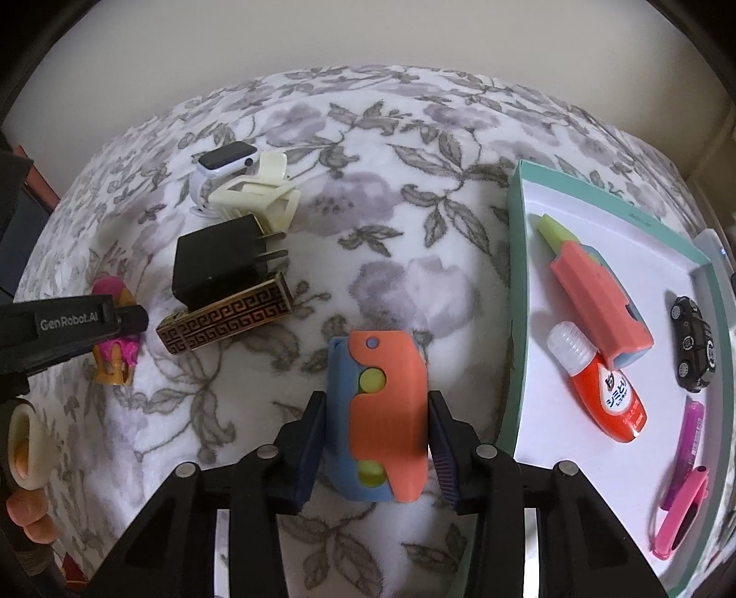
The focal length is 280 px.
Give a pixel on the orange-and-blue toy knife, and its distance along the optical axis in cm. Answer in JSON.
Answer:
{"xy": [380, 414], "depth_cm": 10.0}

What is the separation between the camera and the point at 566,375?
0.119 m

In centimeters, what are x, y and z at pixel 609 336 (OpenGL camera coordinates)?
(10.5, -0.5, -9.3)

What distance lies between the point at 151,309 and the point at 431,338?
0.185 meters

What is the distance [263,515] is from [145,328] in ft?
0.536

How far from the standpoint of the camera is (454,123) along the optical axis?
19.6 cm

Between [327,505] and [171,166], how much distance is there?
1.131ft

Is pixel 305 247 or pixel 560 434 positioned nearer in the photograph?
pixel 560 434

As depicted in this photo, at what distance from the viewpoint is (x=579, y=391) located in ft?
0.357

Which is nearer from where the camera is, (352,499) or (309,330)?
(352,499)

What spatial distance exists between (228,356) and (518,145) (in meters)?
0.270

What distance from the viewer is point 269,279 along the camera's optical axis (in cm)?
12.9

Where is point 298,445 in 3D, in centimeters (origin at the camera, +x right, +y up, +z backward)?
(-2.3, -3.8, -8.2)

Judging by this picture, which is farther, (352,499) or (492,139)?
(492,139)

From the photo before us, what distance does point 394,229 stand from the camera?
158 mm

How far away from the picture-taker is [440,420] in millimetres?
93

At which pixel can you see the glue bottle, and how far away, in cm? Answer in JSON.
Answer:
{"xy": [603, 384], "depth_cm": 9.8}

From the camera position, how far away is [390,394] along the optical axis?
10.3 centimetres

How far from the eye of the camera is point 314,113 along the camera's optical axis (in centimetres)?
21.2
